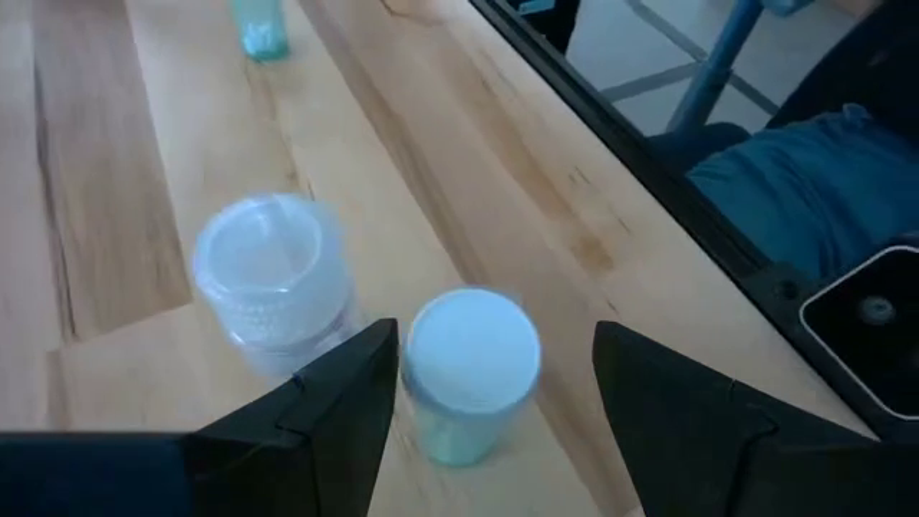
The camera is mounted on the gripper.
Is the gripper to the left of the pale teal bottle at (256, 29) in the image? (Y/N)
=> N
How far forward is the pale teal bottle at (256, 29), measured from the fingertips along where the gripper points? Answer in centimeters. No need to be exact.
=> Measured along the approach axis, the fingertips are short of the pale teal bottle at (256, 29) by 15cm.
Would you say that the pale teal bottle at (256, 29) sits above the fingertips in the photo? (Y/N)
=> Y.
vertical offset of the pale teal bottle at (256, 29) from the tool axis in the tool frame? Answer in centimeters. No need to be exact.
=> In the gripper's frame, the pale teal bottle at (256, 29) sits relative to its pointing line, up or down, at 9cm up.
